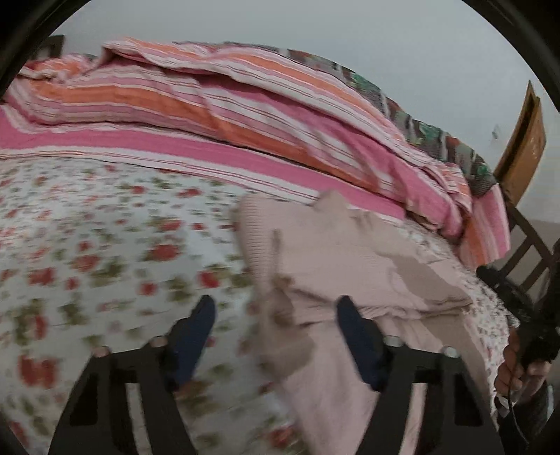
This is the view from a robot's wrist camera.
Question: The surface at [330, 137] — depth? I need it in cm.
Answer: 35.2 cm

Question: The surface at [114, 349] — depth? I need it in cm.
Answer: 9.4 cm

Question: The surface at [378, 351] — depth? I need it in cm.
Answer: 6.9 cm

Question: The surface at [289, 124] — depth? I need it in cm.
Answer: 33.0 cm

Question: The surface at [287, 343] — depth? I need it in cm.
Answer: 14.9 cm

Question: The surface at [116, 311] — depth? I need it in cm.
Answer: 11.3 cm

